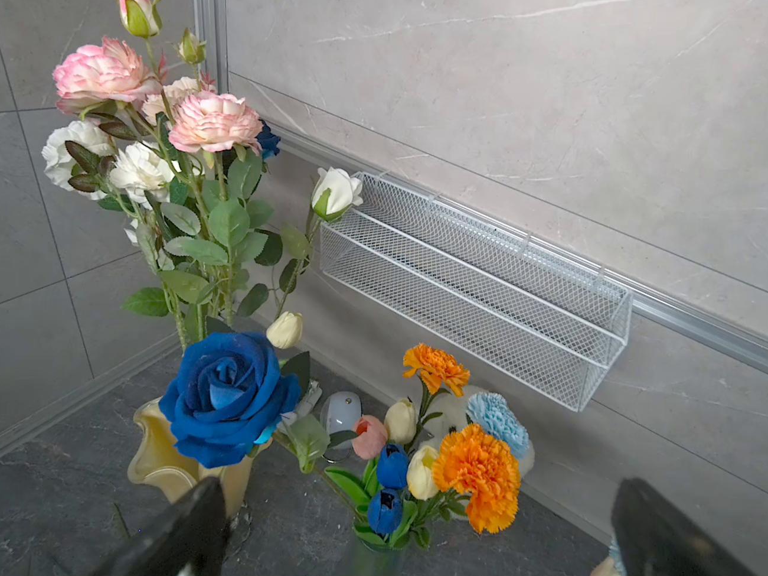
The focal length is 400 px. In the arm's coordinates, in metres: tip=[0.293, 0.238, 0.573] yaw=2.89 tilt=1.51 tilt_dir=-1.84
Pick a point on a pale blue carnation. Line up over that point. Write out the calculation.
Pale blue carnation: pixel (498, 413)
Where the gripper would land: below the picture
Error right in the picture ≈ 0.116 m
Error up in the picture ≈ 0.215 m
Picture right, in the arm's axes = (cos(yaw), sin(yaw)) = (cos(2.89), sin(2.89)) = (-0.969, 0.249)
Picture up, in the arm's axes = (-sin(yaw), cos(yaw)) = (-0.249, -0.969)
Move = error right × picture right + error up × picture up = 0.116 × (-0.969, 0.249) + 0.215 × (-0.249, -0.969) = (-0.166, -0.179) m
Goal = tip + move = (0.293, 0.238) + (-0.166, -0.179) = (0.127, 0.059) m
Distance to move = √((-0.166)² + (-0.179)²) = 0.244 m
Already lined up (within 0.02 m)? 0.244 ≥ 0.02, so no
